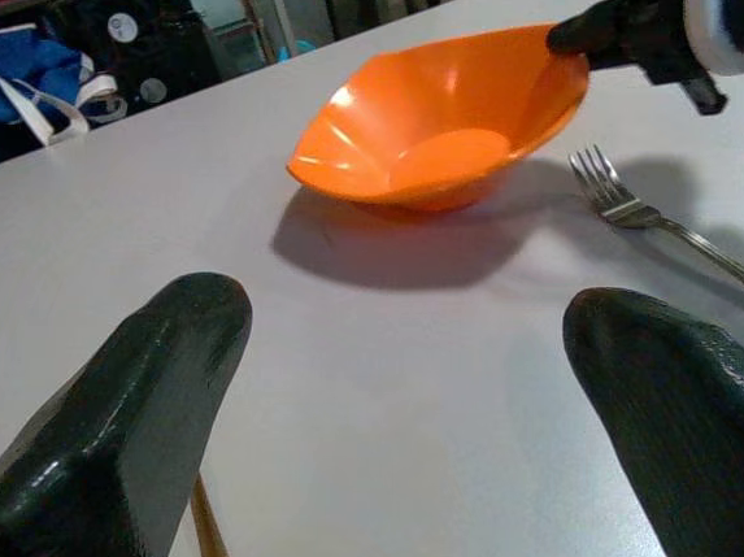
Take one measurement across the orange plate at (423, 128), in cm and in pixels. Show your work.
True size ≈ 18.4 cm
Opposite edges: (295, 152), (581, 100)
Size in pixels = √((581 − 295)² + (152 − 100)²) = 291 px
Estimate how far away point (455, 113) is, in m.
0.40
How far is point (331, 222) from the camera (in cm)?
36.2
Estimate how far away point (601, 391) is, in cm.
8.9
